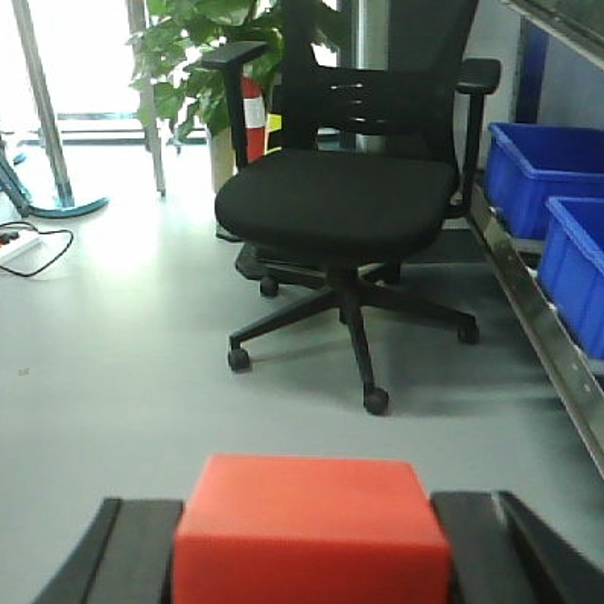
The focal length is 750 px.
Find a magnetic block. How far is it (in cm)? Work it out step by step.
Position in the image: (314, 562)
Edges: (174, 592), (446, 592)
Apparent span = 446 - 174 = 272 px
True span ≈ 3.2 cm
Depth = focal length * true span / apparent span = 750 * 3.2 / 272 = 8.8 cm
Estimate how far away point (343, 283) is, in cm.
177.2
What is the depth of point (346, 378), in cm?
176.7
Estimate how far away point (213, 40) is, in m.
2.380
